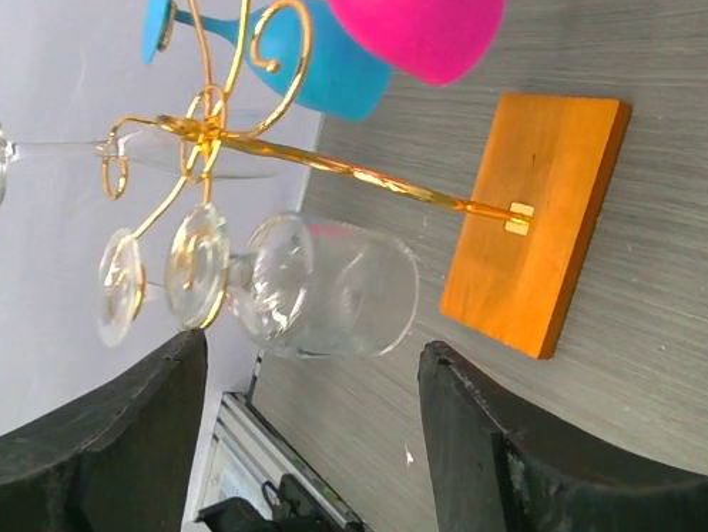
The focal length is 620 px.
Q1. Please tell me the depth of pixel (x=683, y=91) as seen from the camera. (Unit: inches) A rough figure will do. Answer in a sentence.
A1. The camera is separated from pixel (x=683, y=91) by 18 in.

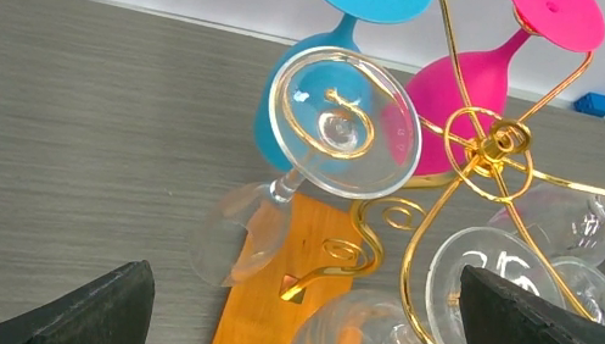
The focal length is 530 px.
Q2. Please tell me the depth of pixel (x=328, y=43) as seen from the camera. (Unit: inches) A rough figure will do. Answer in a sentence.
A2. The camera is separated from pixel (x=328, y=43) by 13 in.

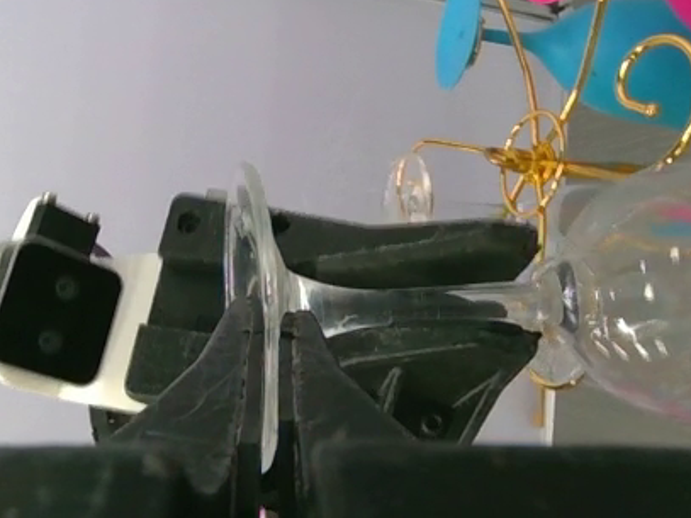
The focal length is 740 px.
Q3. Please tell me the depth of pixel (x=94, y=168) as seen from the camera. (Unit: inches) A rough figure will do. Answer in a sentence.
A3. The camera is separated from pixel (x=94, y=168) by 31 in.

